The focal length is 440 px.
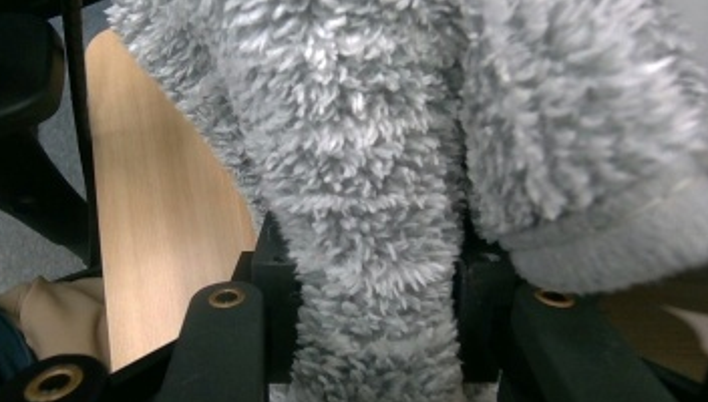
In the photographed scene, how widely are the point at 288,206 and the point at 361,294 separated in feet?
0.064

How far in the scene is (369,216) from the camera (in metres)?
0.073

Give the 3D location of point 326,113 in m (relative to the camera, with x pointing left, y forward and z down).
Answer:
(0.004, 0.069, -0.014)

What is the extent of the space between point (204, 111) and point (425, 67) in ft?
0.147

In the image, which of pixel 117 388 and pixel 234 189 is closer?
pixel 117 388

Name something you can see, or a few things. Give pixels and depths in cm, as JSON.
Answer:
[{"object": "fluffy grey cloth", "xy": [377, 165], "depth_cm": 7.0}]

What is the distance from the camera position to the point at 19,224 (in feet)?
3.444

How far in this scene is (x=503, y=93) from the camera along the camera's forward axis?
0.064 m

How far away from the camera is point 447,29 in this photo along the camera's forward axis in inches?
2.64

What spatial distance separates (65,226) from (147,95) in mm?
162

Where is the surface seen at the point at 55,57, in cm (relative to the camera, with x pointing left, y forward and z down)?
(19.2, 27.0, -9.3)

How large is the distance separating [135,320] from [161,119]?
0.164 metres

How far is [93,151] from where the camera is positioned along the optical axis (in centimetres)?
35.5

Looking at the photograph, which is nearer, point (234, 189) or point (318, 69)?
point (318, 69)

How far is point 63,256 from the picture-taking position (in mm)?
1007

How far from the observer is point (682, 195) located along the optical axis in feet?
0.191

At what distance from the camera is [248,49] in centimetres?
6.8

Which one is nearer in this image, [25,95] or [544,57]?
[544,57]
